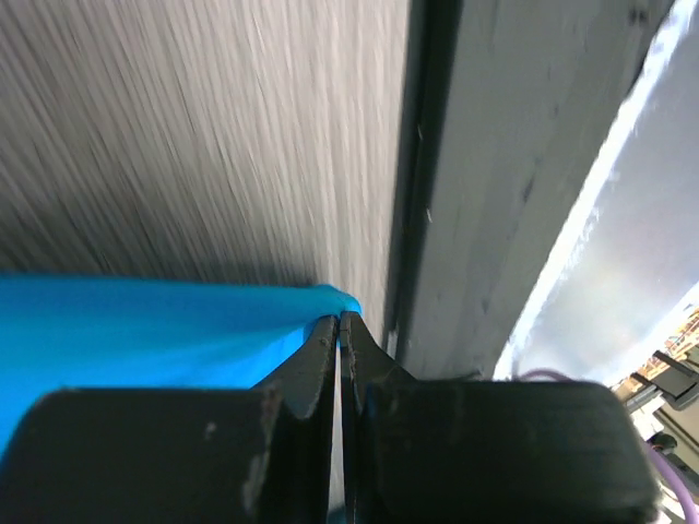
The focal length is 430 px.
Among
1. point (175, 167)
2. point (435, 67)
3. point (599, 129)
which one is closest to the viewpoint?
point (175, 167)

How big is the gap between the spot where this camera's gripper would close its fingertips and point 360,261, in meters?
0.050

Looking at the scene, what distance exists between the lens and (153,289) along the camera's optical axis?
0.139 m

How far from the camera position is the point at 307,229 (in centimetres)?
16.6

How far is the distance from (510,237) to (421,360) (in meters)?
0.108

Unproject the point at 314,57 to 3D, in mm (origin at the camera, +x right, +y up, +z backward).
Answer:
(-10, 59, -122)

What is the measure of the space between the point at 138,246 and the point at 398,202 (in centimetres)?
10.1

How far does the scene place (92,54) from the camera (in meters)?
0.097

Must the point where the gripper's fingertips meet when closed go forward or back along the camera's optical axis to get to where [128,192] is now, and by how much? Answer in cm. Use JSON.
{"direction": "back", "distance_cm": 2.7}

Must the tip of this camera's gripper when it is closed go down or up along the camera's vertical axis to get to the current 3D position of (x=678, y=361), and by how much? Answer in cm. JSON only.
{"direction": "down", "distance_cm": 37.3}

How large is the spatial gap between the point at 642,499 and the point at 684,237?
47.6 cm

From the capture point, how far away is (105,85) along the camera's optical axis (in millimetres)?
102

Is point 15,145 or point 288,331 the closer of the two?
point 15,145

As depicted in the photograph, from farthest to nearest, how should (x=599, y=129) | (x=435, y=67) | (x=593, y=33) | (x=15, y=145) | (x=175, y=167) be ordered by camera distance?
(x=599, y=129), (x=593, y=33), (x=435, y=67), (x=175, y=167), (x=15, y=145)

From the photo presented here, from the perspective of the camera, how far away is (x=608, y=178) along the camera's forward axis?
25.1cm

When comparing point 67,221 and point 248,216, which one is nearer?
point 67,221

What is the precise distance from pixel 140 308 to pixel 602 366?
2.241ft

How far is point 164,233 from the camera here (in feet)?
0.448

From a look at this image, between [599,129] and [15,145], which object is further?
[599,129]

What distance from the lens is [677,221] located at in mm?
361

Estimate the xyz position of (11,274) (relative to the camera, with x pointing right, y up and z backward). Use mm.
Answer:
(-97, -3, -121)

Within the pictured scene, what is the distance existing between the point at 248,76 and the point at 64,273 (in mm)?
81

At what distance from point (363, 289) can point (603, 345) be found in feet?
1.539

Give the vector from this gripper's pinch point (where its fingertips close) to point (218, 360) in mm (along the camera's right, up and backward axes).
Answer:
(-48, -19, -16)

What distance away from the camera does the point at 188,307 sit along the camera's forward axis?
0.481 feet

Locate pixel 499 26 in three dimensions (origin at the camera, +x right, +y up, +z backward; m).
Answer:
(0.050, 0.080, -0.143)

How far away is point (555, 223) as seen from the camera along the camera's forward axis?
255mm
